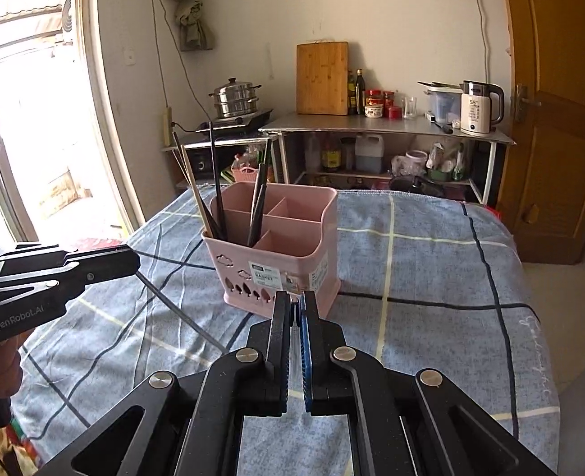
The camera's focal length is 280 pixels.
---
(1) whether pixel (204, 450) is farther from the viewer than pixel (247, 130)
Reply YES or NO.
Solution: NO
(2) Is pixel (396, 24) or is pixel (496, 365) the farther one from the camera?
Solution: pixel (396, 24)
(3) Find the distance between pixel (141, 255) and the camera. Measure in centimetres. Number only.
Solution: 48.9
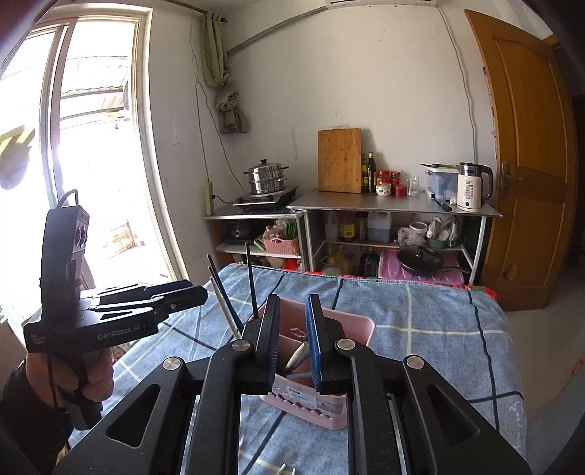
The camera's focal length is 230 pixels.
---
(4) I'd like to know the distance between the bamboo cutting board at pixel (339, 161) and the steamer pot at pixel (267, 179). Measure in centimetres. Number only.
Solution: 49.5
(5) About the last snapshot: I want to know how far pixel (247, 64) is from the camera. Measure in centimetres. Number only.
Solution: 135.0
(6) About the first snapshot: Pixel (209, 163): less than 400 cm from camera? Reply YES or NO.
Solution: YES
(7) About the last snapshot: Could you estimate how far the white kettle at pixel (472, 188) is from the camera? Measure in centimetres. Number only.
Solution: 80.0
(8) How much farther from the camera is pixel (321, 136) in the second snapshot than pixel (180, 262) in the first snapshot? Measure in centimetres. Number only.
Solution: 96.1
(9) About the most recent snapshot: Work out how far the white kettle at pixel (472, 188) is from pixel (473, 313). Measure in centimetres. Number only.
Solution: 78.7
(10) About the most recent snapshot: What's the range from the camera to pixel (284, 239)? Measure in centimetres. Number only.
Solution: 135.7
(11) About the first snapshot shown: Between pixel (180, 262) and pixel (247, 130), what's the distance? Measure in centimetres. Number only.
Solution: 107.5
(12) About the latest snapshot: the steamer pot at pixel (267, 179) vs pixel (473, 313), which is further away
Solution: steamer pot at pixel (267, 179)
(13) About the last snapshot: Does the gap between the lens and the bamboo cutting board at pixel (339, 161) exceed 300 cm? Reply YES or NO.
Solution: NO
